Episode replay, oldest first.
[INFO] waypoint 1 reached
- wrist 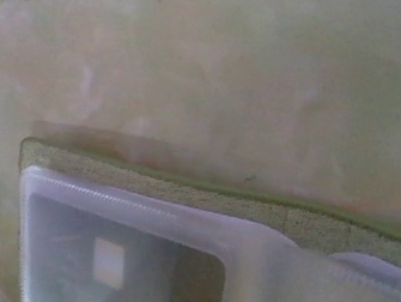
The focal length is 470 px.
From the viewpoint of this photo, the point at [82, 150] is 12 cm away.
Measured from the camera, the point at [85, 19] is 11 cm away.
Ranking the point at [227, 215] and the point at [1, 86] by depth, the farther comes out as the point at [1, 86].
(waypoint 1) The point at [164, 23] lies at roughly 10 cm from the camera.
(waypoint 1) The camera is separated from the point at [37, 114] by 13 cm.
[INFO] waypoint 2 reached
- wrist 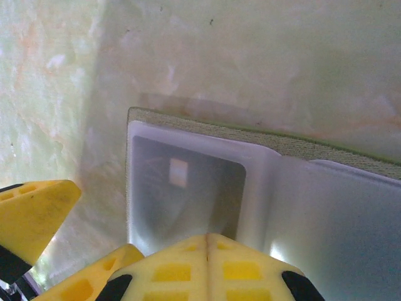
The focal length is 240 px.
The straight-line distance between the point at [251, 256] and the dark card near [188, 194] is 4 cm.
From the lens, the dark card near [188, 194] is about 11 cm away.
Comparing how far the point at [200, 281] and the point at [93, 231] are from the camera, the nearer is the point at [200, 281].
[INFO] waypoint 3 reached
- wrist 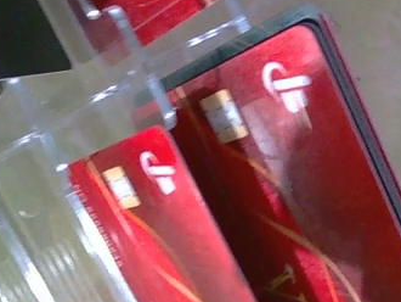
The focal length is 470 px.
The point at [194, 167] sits 11 cm from the camera.
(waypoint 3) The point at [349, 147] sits 9 cm from the camera.
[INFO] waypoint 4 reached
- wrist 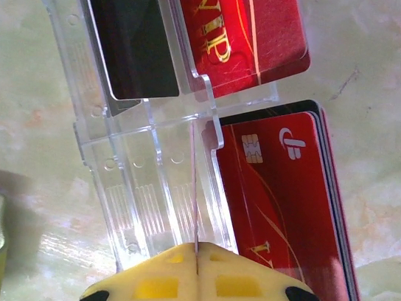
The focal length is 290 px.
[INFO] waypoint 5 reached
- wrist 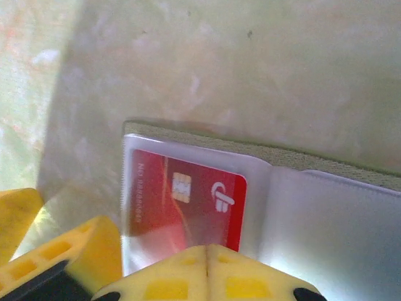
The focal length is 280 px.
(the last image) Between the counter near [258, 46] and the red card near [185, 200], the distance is 7 cm.
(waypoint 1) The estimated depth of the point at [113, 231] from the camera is 11 cm.
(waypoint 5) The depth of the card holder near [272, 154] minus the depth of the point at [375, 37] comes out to 2 cm.
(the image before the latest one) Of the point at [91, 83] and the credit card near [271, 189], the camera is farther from the point at [91, 83].
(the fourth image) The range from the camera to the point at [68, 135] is 19 cm.
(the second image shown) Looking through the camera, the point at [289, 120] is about 8 cm away.
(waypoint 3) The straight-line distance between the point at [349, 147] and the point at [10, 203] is 14 cm.
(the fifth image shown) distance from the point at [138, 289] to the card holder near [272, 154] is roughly 6 cm
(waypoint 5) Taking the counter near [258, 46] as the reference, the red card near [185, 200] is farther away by 2 cm.
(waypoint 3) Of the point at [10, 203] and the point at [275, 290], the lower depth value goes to the point at [275, 290].
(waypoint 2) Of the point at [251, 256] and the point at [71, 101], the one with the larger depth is the point at [71, 101].
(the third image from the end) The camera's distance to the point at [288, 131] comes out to 9 cm.
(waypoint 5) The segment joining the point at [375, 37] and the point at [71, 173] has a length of 16 cm.
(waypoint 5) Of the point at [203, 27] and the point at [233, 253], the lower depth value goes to the point at [233, 253].
